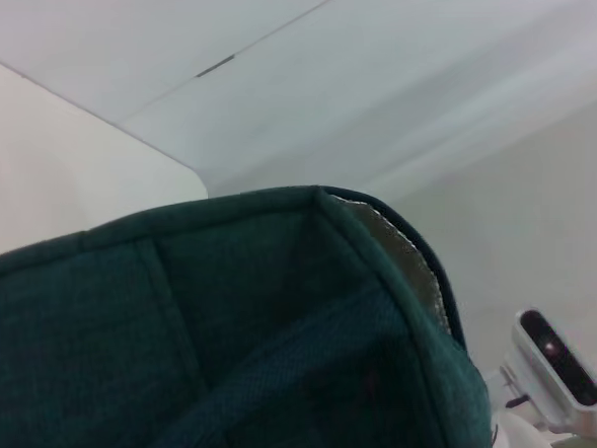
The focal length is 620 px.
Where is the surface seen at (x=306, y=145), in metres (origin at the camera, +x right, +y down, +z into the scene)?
(0.012, -0.120, 0.939)

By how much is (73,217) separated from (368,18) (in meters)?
0.368

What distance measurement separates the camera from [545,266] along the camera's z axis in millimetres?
1661

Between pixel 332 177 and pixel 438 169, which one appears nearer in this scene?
pixel 332 177

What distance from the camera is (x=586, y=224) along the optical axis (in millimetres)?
1646

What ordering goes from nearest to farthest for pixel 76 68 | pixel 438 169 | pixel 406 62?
pixel 76 68 → pixel 406 62 → pixel 438 169

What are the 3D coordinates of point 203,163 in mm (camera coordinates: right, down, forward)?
(-129, -82, 835)

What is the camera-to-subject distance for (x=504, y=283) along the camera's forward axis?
66.02 inches

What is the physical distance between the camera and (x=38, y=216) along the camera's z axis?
441 mm

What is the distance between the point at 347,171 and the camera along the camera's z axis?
1.180 m

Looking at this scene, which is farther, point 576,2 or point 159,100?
point 576,2

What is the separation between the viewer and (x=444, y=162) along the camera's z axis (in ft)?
4.890

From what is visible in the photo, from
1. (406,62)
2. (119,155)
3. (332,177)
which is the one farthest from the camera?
(332,177)

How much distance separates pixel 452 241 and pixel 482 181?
18.2cm

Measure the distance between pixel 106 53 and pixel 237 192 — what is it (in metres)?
0.499

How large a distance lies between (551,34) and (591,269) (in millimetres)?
887

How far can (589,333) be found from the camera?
1.642m

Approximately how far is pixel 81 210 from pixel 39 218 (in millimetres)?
64

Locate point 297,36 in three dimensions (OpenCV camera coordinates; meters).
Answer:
(-0.001, -0.190, 0.627)

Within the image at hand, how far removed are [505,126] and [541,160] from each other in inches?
12.65

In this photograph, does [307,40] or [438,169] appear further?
[438,169]

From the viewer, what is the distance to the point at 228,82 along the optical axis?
2.142ft

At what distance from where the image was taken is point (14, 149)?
45.1 cm
